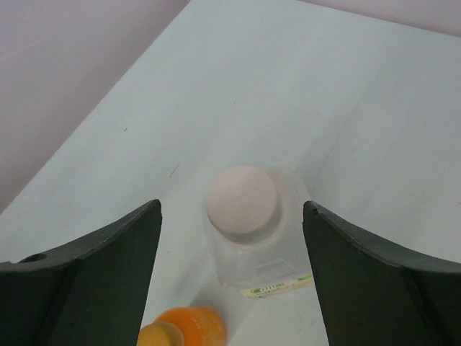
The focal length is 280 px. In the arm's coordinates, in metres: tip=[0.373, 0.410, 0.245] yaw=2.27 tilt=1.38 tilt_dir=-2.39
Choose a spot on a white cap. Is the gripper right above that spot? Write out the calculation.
White cap: at (240, 201)
Where the gripper would land: (231, 206)
Offset right in the image ≈ 0.007 m
Offset up in the image ≈ 0.001 m
Image right, in the arm's axes = (cos(yaw), sin(yaw)) = (cos(2.27), sin(2.27)) = (-0.644, 0.765)
Image up, in the arm's axes = (-sin(yaw), cos(yaw)) = (-0.765, -0.644)
Move = offset right × image right + offset up × image up = 0.007 × (-0.644, 0.765) + 0.001 × (-0.765, -0.644) = (-0.005, 0.005) m
Goal = tip + move = (0.373, 0.410) + (-0.005, 0.005) = (0.368, 0.415) m
Length of the move = √((-0.005)² + 0.005²) = 0.007 m
Lined up (within 0.02 m)? 0.007 < 0.02, so yes
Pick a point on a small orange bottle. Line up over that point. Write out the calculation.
Small orange bottle: at (181, 326)
Where the gripper would land: (231, 206)
Offset right in the image ≈ -0.087 m
Offset up in the image ≈ -0.058 m
Image right, in the arm's axes = (cos(yaw), sin(yaw)) = (cos(2.27), sin(2.27)) = (-0.644, 0.765)
Image up, in the arm's axes = (-sin(yaw), cos(yaw)) = (-0.765, -0.644)
Move = offset right × image right + offset up × image up = -0.087 × (-0.644, 0.765) + (-0.058) × (-0.765, -0.644) = (0.100, -0.029) m
Goal = tip + move = (0.373, 0.410) + (0.100, -0.029) = (0.473, 0.381) m
Length of the move = √(0.100² + (-0.029)²) = 0.104 m
Lined up before moving (within 0.02 m)? 0.104 ≥ 0.02, so no
